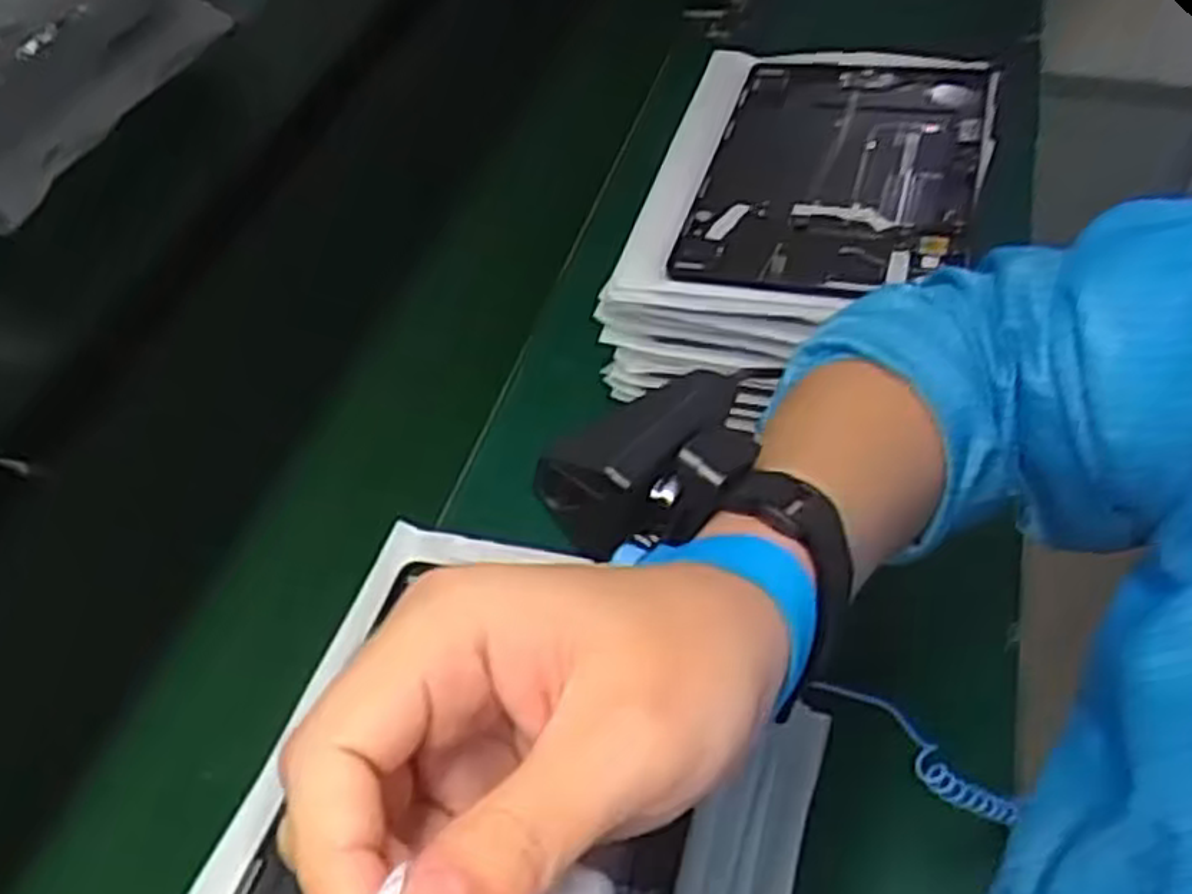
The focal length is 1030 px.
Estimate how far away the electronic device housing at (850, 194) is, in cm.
67.9
